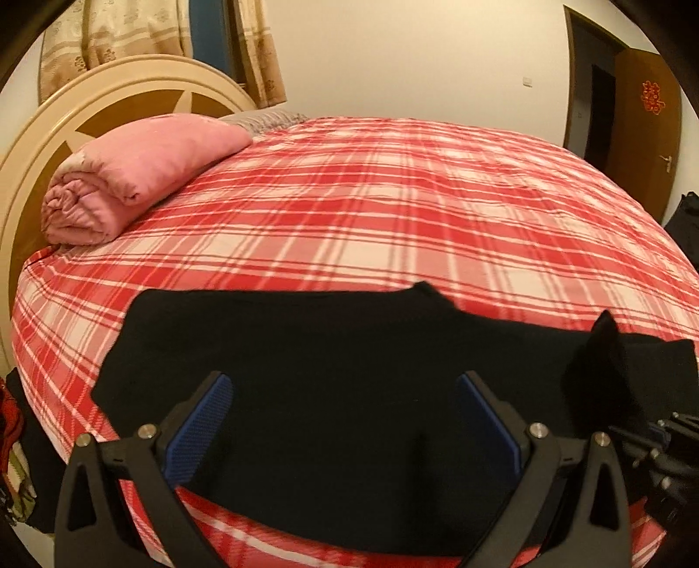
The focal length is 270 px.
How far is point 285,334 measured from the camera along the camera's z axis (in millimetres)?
172

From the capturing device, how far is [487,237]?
0.925 ft

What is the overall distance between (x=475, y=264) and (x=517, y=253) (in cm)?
7.5

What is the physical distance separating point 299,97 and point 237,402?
1933 mm

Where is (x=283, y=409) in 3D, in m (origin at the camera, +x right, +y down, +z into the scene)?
(-0.033, 0.064, 0.142)

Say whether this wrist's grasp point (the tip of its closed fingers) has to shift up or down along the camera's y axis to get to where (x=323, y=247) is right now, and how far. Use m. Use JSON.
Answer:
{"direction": "up", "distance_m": 0.087}

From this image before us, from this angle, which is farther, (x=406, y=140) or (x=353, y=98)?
(x=353, y=98)

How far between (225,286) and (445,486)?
23.4cm

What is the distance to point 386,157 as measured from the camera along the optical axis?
0.509 meters

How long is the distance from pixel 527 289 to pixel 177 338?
1.021ft

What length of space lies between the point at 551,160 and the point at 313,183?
871 millimetres

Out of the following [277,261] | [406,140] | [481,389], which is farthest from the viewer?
[406,140]

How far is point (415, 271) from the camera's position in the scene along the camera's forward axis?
234 mm

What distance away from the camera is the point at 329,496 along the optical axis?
105 millimetres

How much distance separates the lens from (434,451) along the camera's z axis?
0.117m

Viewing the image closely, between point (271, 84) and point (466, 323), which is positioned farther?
point (271, 84)

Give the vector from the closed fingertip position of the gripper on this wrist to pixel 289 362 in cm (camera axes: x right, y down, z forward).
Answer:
(-3.2, 0.6, 3.1)

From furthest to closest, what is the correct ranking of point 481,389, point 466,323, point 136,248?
point 136,248 > point 466,323 > point 481,389

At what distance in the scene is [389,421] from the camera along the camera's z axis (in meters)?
0.133

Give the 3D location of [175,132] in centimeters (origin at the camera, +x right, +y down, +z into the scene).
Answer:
(-38.2, -38.3, 44.0)

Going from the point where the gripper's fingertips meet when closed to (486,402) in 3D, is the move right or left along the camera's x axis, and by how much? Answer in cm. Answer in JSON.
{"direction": "right", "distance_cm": 5.5}

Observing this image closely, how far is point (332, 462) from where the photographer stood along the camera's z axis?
0.390 feet

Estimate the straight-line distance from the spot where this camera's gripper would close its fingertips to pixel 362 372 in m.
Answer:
0.028

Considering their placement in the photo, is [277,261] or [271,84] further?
[271,84]

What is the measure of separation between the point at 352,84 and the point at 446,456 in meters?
1.986

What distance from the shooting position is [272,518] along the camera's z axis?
3.78 inches

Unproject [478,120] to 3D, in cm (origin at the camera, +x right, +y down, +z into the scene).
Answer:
(105.3, -136.9, 152.6)
